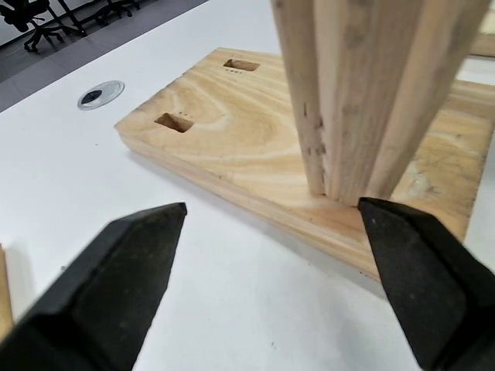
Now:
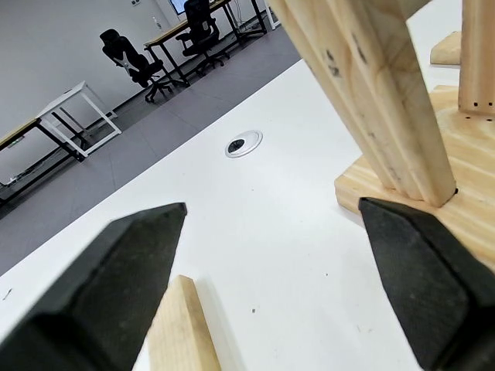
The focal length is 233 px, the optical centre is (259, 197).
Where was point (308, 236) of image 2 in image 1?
[140, 189]
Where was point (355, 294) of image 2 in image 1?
hidden
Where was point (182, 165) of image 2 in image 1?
[24, 118]
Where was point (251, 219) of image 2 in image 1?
[87, 175]
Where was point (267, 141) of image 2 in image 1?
[128, 93]
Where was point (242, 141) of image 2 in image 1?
[99, 92]
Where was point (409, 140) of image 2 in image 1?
moved
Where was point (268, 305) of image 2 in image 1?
hidden
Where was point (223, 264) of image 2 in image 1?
[41, 226]
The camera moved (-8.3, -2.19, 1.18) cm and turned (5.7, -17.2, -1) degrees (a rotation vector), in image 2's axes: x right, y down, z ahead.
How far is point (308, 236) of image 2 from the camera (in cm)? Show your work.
Match in image 1: (140, 189)
Lens distortion: small
Without the rotation = (140, 189) rotated by (-5.7, 17.2, 1) degrees = (218, 211)
Parallax in x = 218 - 308 = -90 px
Pixels from centre = 218 - 259 = -41 px
Depth = (focal length · move right - pixels from centre · move ahead) / parallax = (233 · (-8.3) - (-41) · 1.18) / (-90) = (-1933.9 - (-48.38)) / (-90) = -1885.52 / (-90) = 21.0 cm
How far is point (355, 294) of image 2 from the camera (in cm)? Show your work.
Match in image 1: hidden, so can't triangulate
Depth by eye ≈ 16.4 cm
